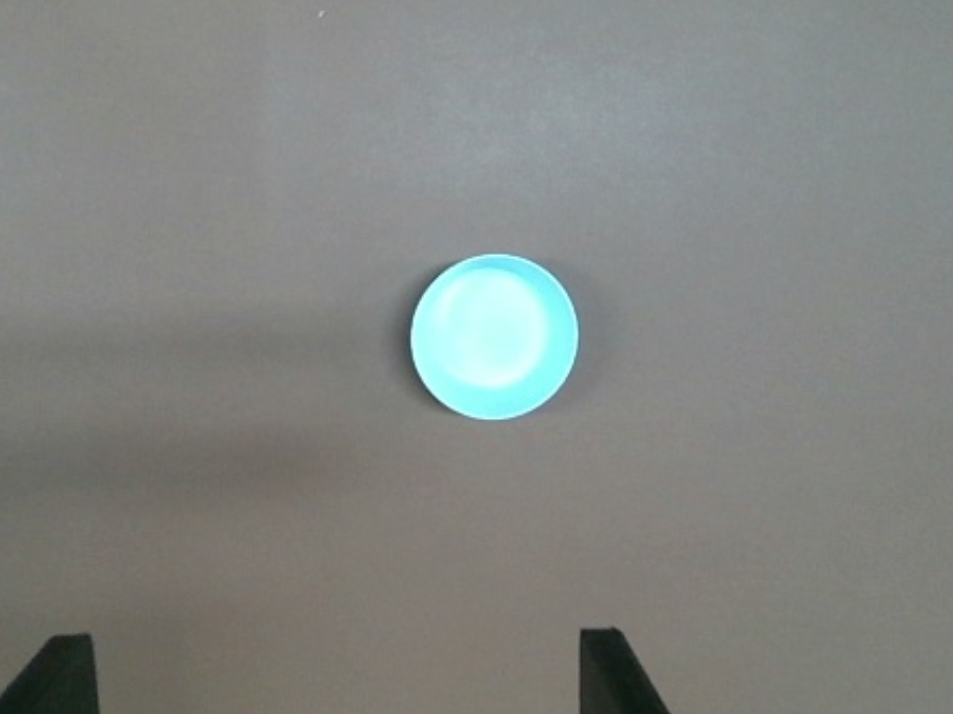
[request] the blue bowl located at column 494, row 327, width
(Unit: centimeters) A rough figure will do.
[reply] 12
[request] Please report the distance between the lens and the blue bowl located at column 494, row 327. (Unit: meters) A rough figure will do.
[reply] 0.62
